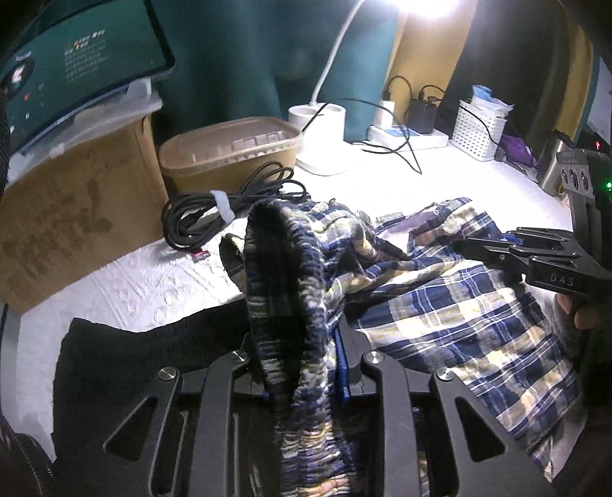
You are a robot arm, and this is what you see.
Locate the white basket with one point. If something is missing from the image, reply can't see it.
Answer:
column 478, row 130
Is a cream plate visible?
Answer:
No.
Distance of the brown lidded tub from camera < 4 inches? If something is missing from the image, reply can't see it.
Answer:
No.
